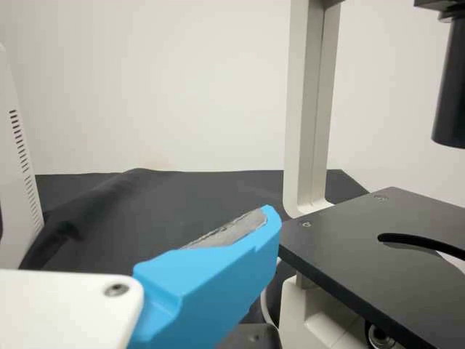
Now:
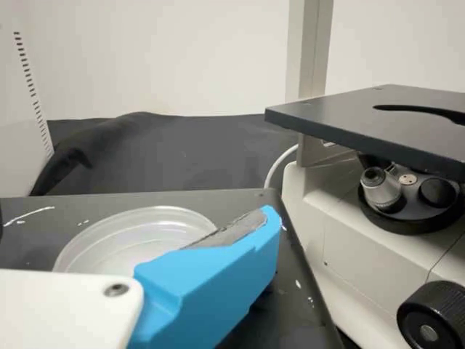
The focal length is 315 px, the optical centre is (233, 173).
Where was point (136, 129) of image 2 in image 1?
[133, 190]
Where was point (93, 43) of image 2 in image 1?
[94, 102]
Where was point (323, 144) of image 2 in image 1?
hidden
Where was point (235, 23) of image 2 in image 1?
[234, 85]
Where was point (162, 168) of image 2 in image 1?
[155, 241]
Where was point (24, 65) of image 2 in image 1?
[18, 143]
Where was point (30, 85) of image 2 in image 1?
[22, 162]
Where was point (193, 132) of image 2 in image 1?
[191, 193]
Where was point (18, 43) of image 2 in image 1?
[13, 122]
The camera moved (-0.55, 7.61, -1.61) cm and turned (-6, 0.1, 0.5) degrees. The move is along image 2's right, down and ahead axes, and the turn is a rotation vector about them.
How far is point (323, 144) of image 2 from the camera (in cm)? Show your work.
In image 1: hidden, so can't triangulate
Estimated depth ≈ 30.4 cm
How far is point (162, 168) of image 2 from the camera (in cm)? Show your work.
In image 1: (155, 241)
Lens distortion: small
With the camera's turn undone = (155, 241) rotated by (6, -0.1, -0.5) degrees = (156, 208)
Parallax in y = 208 − 168 = 40 px
Pixels from centre = 208 − 173 = 35 px
Depth = (focal length × move down − pixels from centre × move ahead) ÷ parallax = (315 × 7.61 − 35 × (-1.61)) ÷ 40 = (2397.15 − (-56.35)) ÷ 40 = 2453.5 ÷ 40 = 61.3 cm
